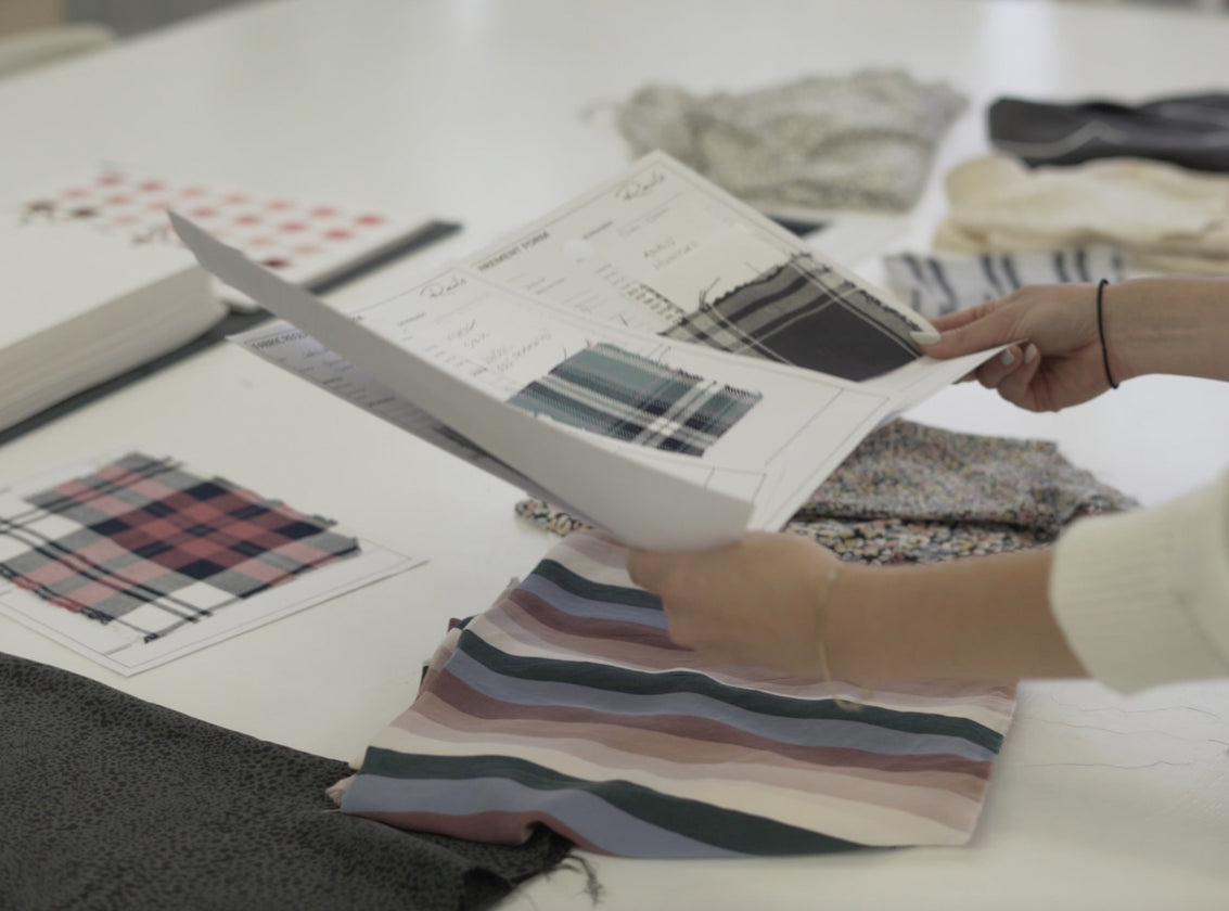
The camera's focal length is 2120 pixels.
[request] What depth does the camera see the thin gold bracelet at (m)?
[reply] 0.923 metres
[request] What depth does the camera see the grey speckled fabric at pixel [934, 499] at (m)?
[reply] 1.159 metres
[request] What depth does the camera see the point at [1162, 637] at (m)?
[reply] 0.863 metres
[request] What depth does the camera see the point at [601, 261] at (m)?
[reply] 1.187 metres
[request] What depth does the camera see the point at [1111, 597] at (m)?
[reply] 0.867 metres
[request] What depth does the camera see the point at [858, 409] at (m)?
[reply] 1.106 metres
